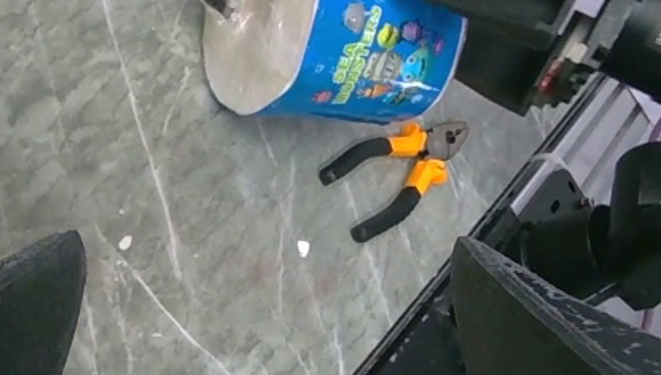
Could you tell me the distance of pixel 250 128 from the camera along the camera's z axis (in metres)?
0.398

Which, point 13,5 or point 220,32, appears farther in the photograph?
point 220,32

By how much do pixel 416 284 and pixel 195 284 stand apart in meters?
0.157

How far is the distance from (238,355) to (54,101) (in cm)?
15.5

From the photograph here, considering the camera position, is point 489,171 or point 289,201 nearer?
point 289,201

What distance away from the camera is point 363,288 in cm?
41.5

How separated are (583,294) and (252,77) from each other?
26.3 centimetres

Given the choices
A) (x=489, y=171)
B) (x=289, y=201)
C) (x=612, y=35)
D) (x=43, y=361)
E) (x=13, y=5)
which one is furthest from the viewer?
(x=489, y=171)

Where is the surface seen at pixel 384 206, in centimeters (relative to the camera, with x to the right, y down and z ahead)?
(3.4, 1.2, 44.7)

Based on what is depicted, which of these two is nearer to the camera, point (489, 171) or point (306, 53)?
point (306, 53)

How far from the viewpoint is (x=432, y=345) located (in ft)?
1.423

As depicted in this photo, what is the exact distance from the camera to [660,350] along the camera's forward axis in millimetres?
91

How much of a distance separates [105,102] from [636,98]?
0.568 metres

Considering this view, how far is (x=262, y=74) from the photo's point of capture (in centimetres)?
34.3

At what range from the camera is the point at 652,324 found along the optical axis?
23.61 inches

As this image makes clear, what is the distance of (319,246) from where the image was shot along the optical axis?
1.320ft

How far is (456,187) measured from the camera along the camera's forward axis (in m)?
0.497

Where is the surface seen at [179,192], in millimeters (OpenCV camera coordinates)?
(-79, 2, 356)

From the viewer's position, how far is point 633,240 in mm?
412

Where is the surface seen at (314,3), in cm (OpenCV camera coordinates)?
(-0.8, -8.3, 31.0)

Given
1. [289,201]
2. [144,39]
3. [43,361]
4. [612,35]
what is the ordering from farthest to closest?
[289,201] → [144,39] → [612,35] → [43,361]

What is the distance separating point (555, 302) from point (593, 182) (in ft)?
1.778

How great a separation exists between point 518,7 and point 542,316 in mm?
231
